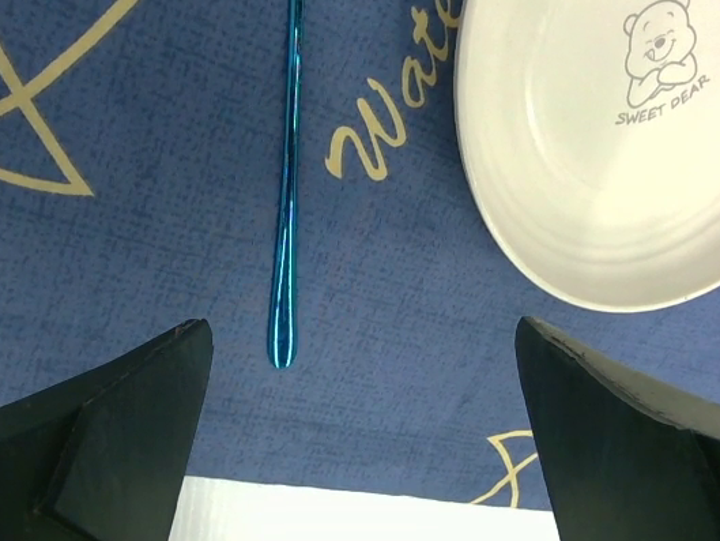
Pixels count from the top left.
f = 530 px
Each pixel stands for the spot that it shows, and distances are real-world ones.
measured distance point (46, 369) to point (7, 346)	1.5 cm.
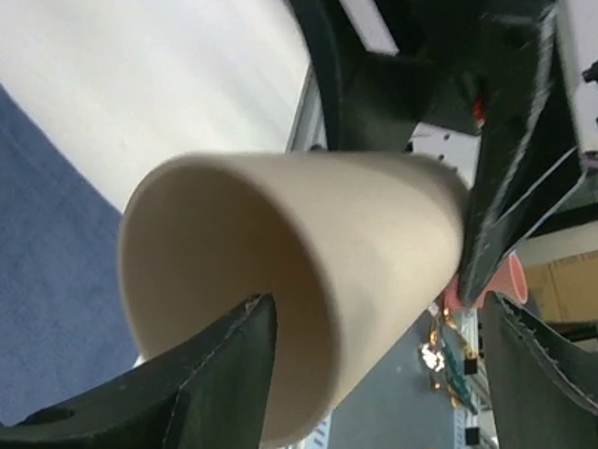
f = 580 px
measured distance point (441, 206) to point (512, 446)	11.5 cm.
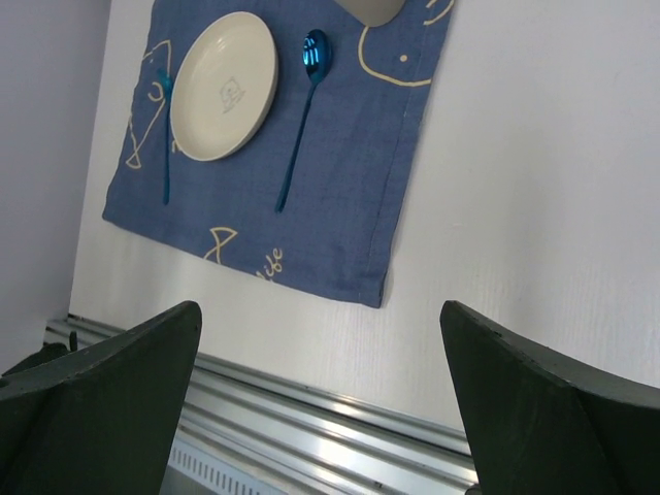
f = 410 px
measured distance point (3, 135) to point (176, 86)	39.2 cm.
